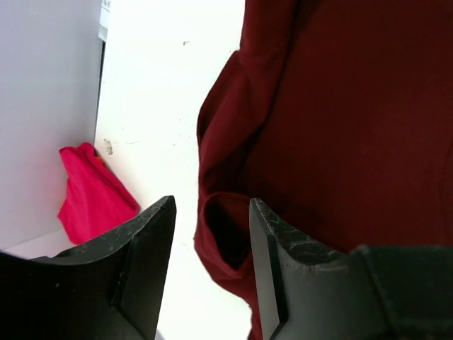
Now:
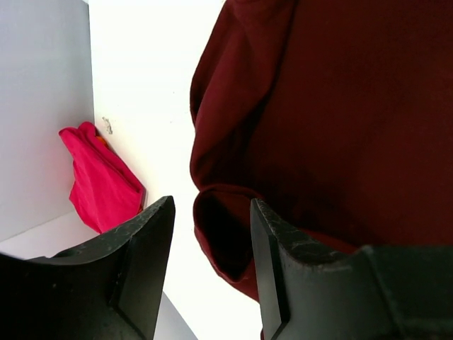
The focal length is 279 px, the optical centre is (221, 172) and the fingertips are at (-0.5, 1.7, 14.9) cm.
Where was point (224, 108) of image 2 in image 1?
[228, 132]
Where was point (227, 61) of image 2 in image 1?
[232, 97]
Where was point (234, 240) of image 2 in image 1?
[232, 242]
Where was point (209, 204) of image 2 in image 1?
[214, 209]
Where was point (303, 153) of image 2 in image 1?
[290, 172]
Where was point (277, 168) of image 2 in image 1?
[268, 184]
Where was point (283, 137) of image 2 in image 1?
[274, 159]
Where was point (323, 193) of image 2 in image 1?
[306, 205]
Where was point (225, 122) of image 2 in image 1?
[229, 144]
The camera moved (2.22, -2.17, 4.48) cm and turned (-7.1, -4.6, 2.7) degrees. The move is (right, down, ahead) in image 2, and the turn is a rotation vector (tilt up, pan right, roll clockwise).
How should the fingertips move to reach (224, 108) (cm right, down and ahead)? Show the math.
Same point in image 1: (228, 132)
Lens distortion: small
With the camera's turn undone = (228, 132) rotated by (7.1, 4.6, -2.7) degrees = (248, 95)
Shift in x = 248 - 224 = 24 px
Pixels from centre = 248 - 221 = 27 px
Depth = (focal length × move right - pixels from centre × move ahead) / shift = (279 × 2.22 - 27 × 4.48) / 24 = (619.38 - 120.96) / 24 = 498.42 / 24 = 20.8 cm
Right of the camera = (x - centre x) × depth / focal length = (224 - 221) × 20.8 / 279 = 0.2 cm
Down from the camera = (y - centre y) × depth / focal length = (108 - 172) × 20.8 / 279 = -4.8 cm
From the fingertips = (right, down, depth) - fingertips = (0.2, -4.8, 20.8) - (-0.5, 1.7, 14.9) = (0.7, -6.5, 5.9) cm
Would the fingertips close on that exact spot? no
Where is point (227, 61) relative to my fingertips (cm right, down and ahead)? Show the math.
Same point in image 1: (232, 97)
Lens distortion: small
With the camera's turn undone = (232, 97) rotated by (7.1, 4.6, -2.7) degrees = (251, 57)
Shift in x = 251 - 227 = 24 px
Pixels from centre = 251 - 221 = 30 px
Depth = (focal length × move right - pixels from centre × move ahead) / shift = (279 × 2.22 - 30 × 4.48) / 24 = (619.38 - 134.4) / 24 = 484.98 / 24 = 20.2 cm
Right of the camera = (x - centre x) × depth / focal length = (227 - 221) × 20.2 / 279 = 0.4 cm
Down from the camera = (y - centre y) × depth / focal length = (61 - 172) × 20.2 / 279 = -8.0 cm
From the fingertips = (right, down, depth) - fingertips = (0.4, -8.0, 20.2) - (-0.5, 1.7, 14.9) = (0.9, -9.7, 5.3) cm
Would the fingertips close on that exact spot? no
